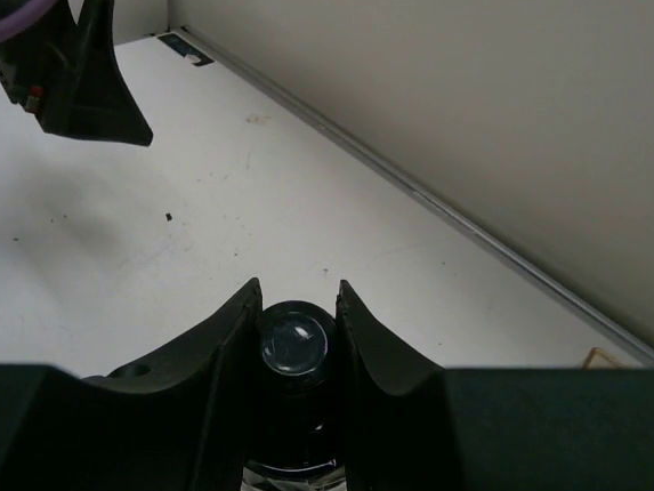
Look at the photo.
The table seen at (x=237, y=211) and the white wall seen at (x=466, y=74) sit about 29.6 cm from each other.
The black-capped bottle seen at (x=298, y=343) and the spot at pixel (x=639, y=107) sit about 44.4 cm from each other.
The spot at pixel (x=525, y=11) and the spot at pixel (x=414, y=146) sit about 20.1 cm from each other.
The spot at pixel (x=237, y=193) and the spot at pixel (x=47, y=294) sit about 21.6 cm from each other.
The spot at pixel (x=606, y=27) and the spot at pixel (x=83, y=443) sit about 49.6 cm from each other.
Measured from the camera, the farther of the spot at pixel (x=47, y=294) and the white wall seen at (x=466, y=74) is the white wall seen at (x=466, y=74).
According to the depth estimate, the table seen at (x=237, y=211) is 49.0 cm from the camera.
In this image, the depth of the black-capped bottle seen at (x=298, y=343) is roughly 11.1 cm.
